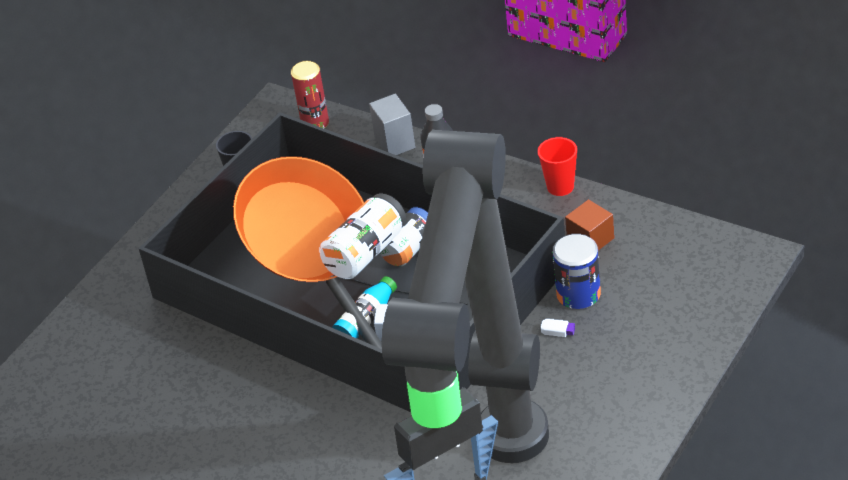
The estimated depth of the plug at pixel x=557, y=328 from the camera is 3.3 m.
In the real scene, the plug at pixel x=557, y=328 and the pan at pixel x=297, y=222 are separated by 0.5 m, point to point.
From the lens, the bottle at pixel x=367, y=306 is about 3.3 m away.
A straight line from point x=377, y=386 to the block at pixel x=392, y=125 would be 0.6 m long.
